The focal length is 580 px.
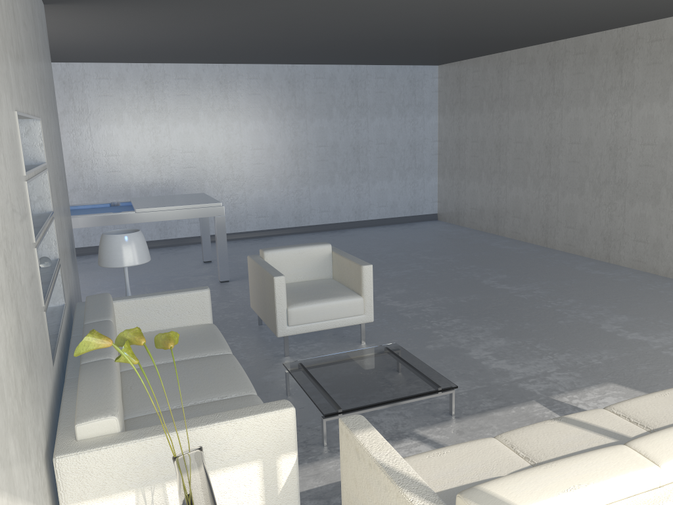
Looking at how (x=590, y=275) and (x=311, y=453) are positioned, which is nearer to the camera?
(x=311, y=453)

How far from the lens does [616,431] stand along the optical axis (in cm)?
228

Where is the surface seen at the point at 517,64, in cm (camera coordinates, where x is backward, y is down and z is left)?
(-759, -244, -236)

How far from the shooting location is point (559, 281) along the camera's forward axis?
5852 mm

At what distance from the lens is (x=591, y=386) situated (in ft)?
11.6

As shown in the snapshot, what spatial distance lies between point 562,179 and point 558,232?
2.16 feet

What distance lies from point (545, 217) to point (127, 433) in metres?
6.48

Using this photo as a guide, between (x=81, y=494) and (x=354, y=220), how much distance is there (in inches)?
299

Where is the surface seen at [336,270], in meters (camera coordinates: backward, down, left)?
(-4.70, 0.15, 0.00)

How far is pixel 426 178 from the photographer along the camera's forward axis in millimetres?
9630

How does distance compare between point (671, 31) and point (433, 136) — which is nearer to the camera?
point (671, 31)

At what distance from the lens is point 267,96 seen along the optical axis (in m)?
8.42

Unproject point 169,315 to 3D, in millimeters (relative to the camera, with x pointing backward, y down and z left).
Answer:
(-3677, 396, 1055)

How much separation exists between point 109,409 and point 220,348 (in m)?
1.31

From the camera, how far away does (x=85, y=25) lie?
4.96m

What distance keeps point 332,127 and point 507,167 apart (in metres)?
2.66

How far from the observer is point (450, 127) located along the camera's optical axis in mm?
9190

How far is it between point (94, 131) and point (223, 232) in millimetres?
2876

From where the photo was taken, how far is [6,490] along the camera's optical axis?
1.28 m

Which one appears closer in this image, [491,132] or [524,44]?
[524,44]

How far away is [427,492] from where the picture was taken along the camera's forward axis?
159 centimetres

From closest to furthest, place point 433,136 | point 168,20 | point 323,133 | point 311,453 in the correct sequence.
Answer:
point 311,453, point 168,20, point 323,133, point 433,136

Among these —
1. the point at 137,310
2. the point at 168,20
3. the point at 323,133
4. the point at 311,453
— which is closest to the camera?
the point at 311,453
